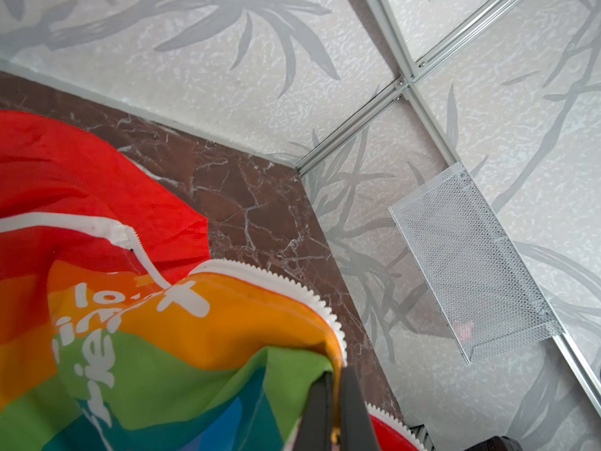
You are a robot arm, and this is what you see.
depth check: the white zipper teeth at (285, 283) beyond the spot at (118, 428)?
No.
